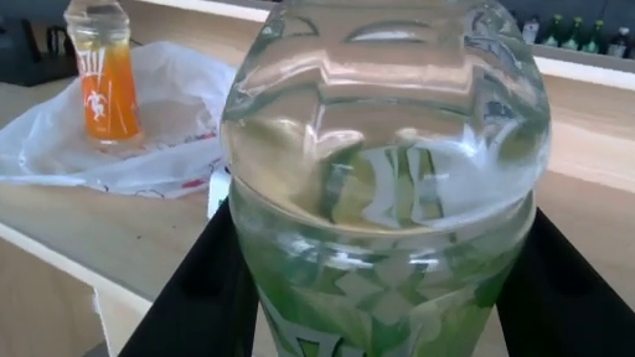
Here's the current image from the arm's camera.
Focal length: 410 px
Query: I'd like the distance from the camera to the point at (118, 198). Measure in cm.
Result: The z-distance from the camera to the point at (118, 198) is 43.4 centimetres.
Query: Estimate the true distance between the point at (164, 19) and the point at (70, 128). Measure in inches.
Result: A straight line from the point at (164, 19) to the point at (70, 128) would be 18.2 inches long.
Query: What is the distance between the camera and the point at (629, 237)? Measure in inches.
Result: Along the camera's viewing axis, the point at (629, 237) is 17.3 inches out.
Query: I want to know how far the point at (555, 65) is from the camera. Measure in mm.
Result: Along the camera's viewing axis, the point at (555, 65) is 463 millimetres out.
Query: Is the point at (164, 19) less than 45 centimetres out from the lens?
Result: No
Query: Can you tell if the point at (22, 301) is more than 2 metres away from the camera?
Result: No
